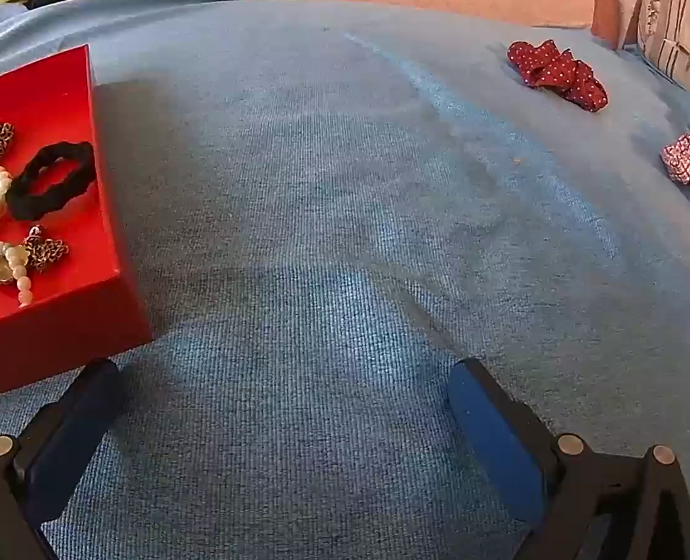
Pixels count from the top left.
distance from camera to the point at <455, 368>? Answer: About 11.0 cm
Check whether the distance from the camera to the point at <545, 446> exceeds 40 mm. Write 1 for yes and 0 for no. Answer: 1
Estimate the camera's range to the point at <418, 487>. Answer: About 9.5 cm
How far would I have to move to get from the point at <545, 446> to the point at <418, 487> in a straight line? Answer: About 3.9 cm
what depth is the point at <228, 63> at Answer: About 24.4 cm
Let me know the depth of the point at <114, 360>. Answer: About 10.6 cm
